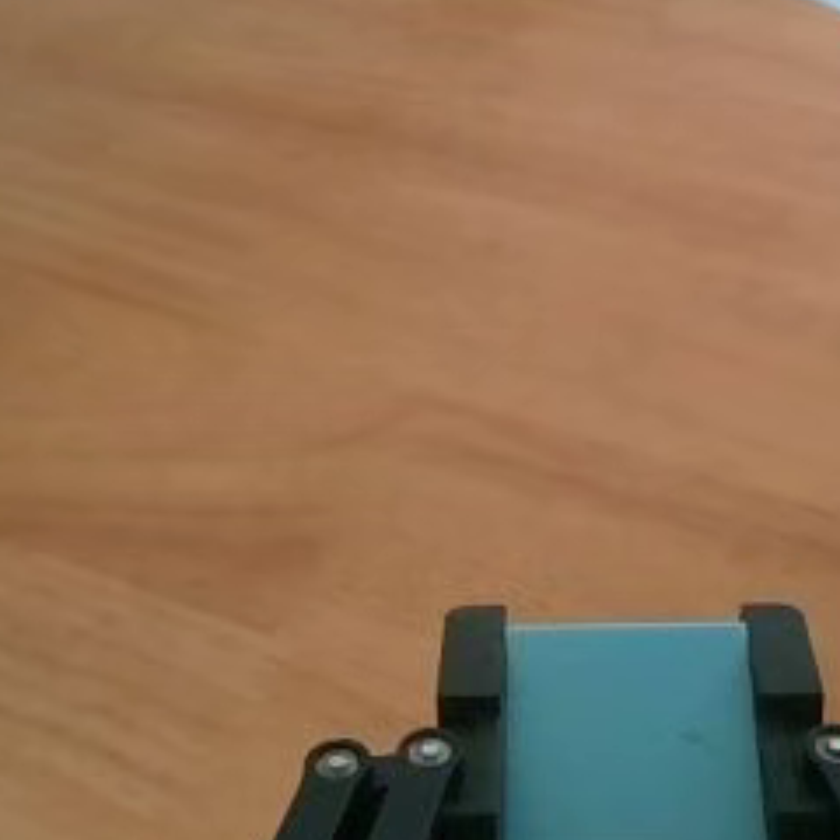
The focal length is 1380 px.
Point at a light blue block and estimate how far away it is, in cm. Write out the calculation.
Pixel: (631, 764)
Edges: (506, 767), (754, 760)
Apparent size = √((754 - 506)² + (767 - 760)²) = 248 px
Physical size ≈ 2.8 cm
Distance from the camera = focal length × physical size / apparent size = 1380 × 2.8 / 248 = 15.6 cm
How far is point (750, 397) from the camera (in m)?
0.344
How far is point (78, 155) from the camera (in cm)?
41.5
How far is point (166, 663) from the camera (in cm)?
29.0
